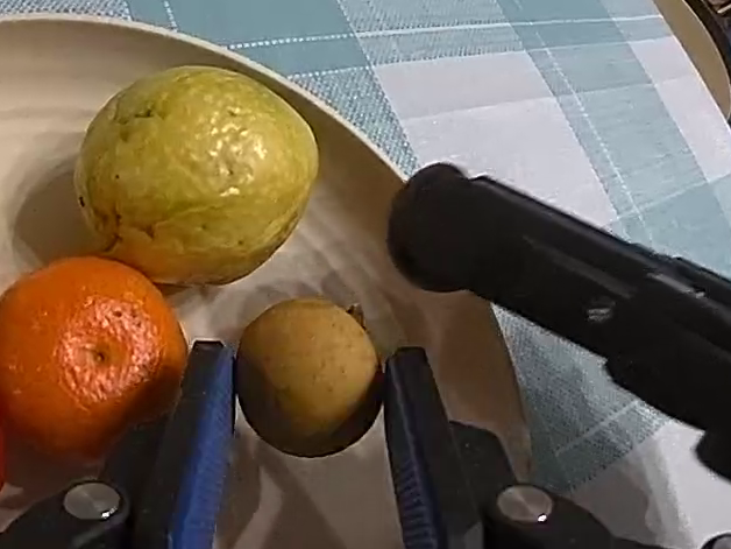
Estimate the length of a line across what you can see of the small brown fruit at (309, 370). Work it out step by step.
True size ~ 2.8 cm
Edge pixels: (309, 297), (309, 458)
Size in pixels = 458 - 297 = 161 px
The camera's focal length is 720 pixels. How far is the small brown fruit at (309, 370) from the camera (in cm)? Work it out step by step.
Distance from the camera = focal length * true size / size in pixels = 720 * 2.8 / 161 = 12.5 cm
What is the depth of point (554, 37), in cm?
28.2
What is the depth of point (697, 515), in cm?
19.6
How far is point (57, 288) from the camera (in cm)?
12.4
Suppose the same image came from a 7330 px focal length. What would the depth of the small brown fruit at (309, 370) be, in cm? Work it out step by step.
Distance from the camera = focal length * true size / size in pixels = 7330 * 2.8 / 161 = 127.5 cm
